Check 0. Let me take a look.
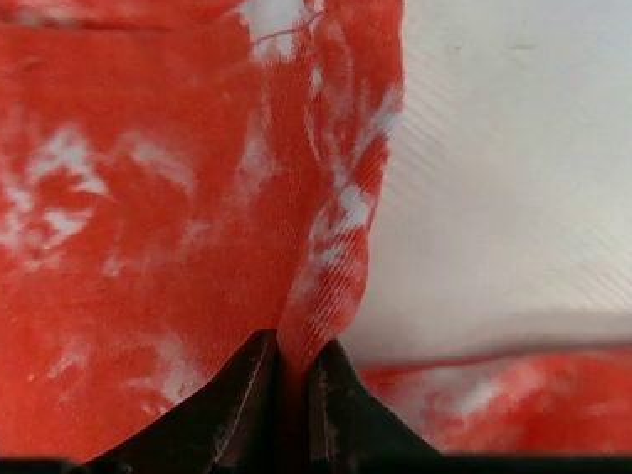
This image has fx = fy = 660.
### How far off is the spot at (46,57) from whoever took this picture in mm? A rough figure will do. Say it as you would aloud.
One hundred eighty-two millimetres

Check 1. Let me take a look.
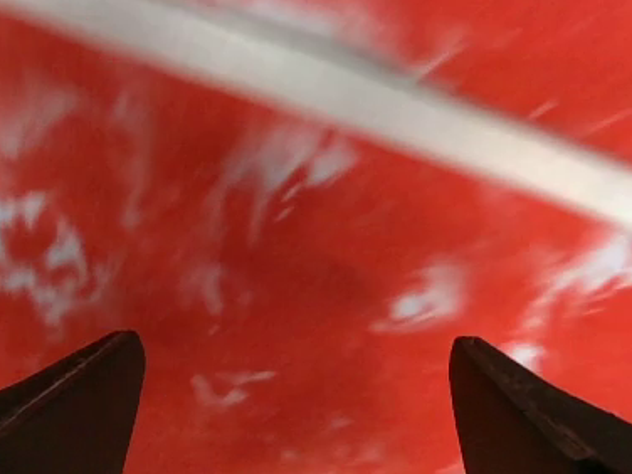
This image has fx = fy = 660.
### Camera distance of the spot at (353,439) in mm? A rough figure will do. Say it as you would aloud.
Two hundred seventeen millimetres

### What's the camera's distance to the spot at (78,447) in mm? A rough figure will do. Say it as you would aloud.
One hundred eleven millimetres

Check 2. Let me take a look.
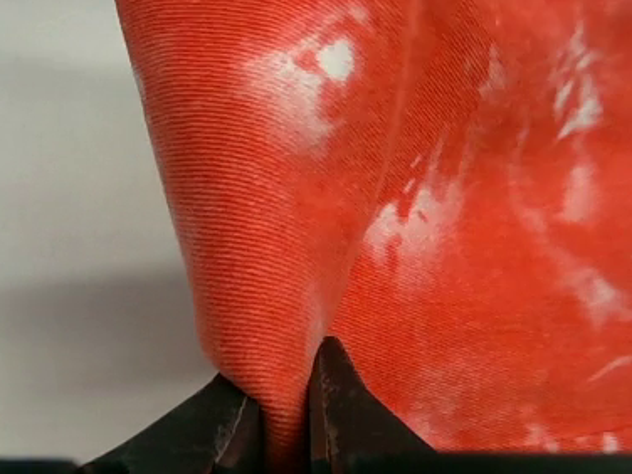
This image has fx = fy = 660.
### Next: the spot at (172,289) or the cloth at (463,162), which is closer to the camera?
The cloth at (463,162)

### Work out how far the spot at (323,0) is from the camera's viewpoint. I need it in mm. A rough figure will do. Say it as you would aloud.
One hundred nineteen millimetres

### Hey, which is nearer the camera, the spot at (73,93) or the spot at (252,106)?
The spot at (252,106)

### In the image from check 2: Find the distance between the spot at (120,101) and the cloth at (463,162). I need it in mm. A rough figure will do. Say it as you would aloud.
Three hundred forty-four millimetres

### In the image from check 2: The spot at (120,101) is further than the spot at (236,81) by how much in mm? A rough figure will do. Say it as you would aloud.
Three hundred forty-eight millimetres

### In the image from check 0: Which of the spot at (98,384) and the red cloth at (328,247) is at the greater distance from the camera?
The spot at (98,384)

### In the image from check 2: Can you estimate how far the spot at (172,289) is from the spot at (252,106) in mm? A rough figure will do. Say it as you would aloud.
Three hundred thirty-two millimetres

